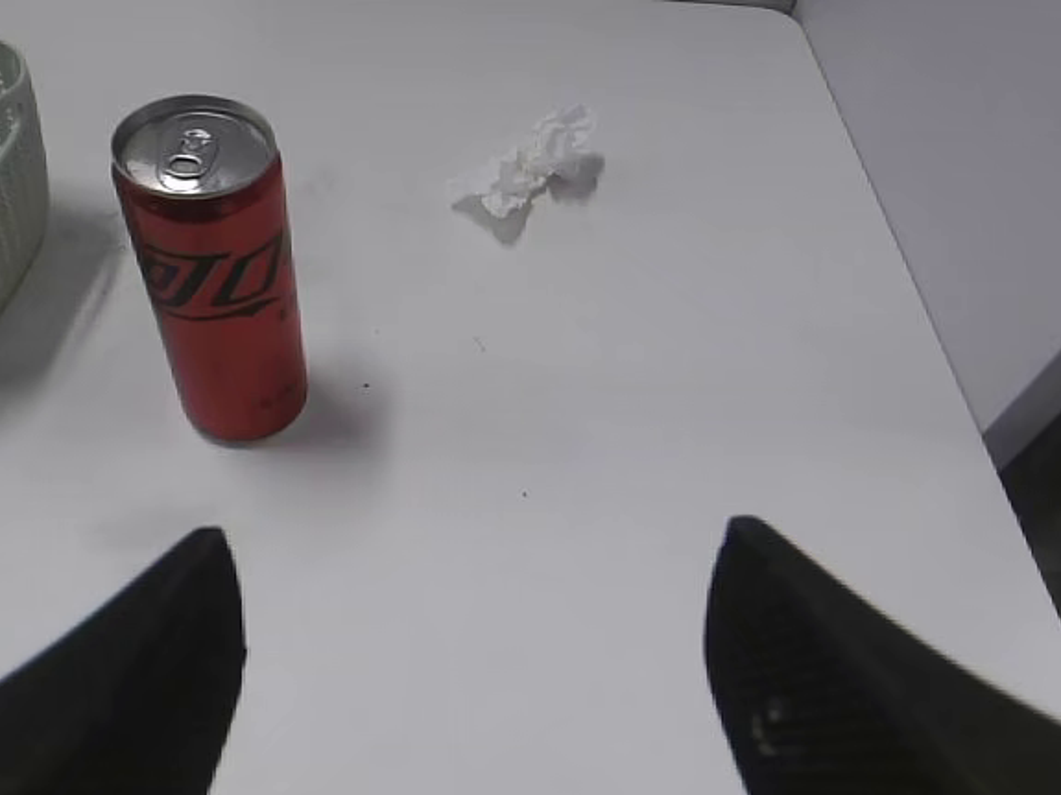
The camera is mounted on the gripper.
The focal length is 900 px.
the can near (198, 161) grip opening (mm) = 53
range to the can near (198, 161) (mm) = 296
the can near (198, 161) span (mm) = 140
